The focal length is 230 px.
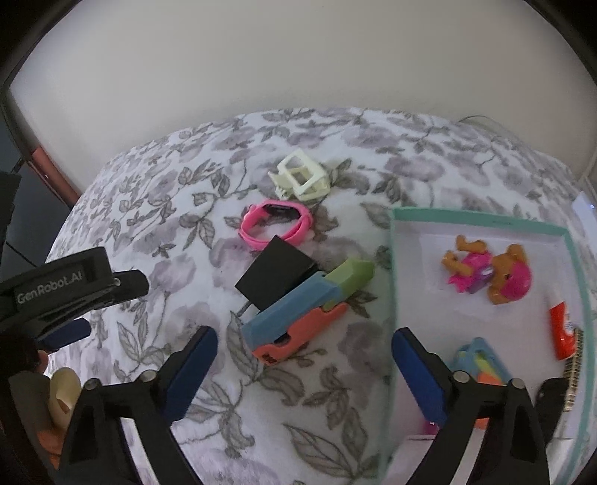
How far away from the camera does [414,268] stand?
0.545 ft

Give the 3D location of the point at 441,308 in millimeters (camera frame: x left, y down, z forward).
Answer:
(-104, 34, 147)

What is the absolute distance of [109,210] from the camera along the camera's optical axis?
1.058 ft

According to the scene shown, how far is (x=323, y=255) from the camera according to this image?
19.0 cm

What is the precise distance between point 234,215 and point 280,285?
11.7 cm

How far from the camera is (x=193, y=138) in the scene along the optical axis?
14.33 inches

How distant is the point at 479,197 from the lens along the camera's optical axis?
187 millimetres

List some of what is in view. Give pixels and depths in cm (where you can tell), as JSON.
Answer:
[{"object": "black block", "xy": [276, 278], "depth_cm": 15.7}, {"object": "pink watch", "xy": [276, 223], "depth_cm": 21.6}, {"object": "red tube", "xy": [562, 328]}, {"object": "dark brush", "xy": [573, 377]}, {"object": "plain wall", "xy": [298, 75], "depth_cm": 29.5}, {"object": "floral blanket", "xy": [186, 231], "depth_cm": 23.6}]

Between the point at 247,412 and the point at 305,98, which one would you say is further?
the point at 305,98

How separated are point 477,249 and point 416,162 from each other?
0.14m

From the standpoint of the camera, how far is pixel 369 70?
0.26m

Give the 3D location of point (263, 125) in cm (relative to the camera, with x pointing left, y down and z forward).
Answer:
(6.3, -22.3, 32.1)

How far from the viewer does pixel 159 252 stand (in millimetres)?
231

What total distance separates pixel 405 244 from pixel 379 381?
108 mm

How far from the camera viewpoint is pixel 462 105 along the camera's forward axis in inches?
9.78

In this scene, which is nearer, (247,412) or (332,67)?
(247,412)

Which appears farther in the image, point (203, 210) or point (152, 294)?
point (203, 210)

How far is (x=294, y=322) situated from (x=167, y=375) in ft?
0.27
